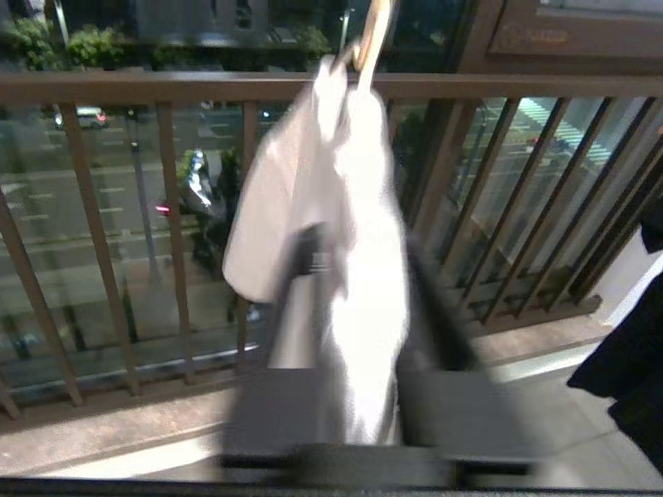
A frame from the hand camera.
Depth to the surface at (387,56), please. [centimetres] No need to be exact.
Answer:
Roughly 83 centimetres from the viewpoint.
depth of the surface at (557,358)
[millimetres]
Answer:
1516 millimetres, roughly.
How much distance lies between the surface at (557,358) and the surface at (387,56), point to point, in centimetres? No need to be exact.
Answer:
Approximately 119 centimetres.
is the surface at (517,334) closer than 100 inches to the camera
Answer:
yes
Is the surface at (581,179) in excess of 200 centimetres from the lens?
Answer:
no
